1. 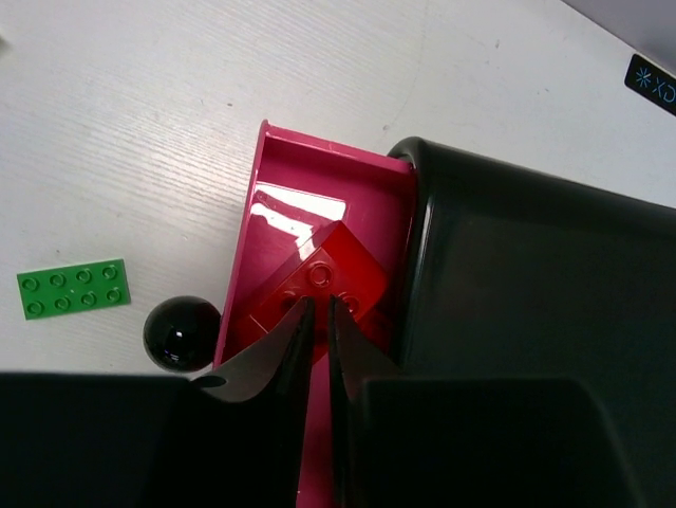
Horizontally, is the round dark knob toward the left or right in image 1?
left
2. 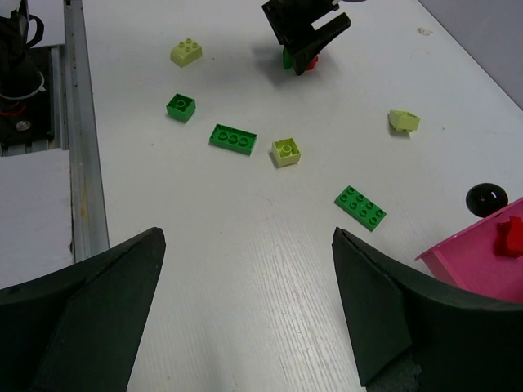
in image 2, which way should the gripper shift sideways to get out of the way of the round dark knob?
left
